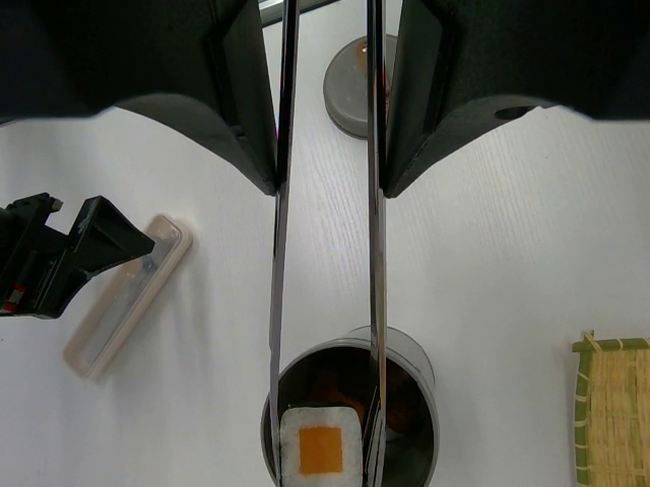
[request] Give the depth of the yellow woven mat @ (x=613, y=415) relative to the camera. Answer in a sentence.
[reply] From the look of it, the yellow woven mat @ (x=613, y=415) is 31.6 cm from the camera.
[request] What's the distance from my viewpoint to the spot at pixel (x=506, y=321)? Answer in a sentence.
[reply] The z-distance from the camera to the spot at pixel (x=506, y=321) is 35.1 cm.
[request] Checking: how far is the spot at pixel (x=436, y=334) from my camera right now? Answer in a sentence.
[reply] The z-distance from the camera to the spot at pixel (x=436, y=334) is 36.5 cm.
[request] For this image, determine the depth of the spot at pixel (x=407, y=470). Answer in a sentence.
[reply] Looking through the camera, the spot at pixel (x=407, y=470) is about 24.8 cm away.
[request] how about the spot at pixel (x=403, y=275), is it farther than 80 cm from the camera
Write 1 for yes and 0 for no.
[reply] 0
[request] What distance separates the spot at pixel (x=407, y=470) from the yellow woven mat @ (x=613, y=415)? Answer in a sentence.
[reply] The distance separating the spot at pixel (x=407, y=470) and the yellow woven mat @ (x=613, y=415) is roughly 19.3 cm.
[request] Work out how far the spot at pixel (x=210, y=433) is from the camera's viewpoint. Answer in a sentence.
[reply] The depth of the spot at pixel (x=210, y=433) is 40.4 cm.
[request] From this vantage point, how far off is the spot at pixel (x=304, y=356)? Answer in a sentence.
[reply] The spot at pixel (x=304, y=356) has a depth from the camera of 24.2 cm.
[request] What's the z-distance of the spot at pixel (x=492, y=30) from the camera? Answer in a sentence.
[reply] The spot at pixel (x=492, y=30) sits 5.8 cm from the camera.
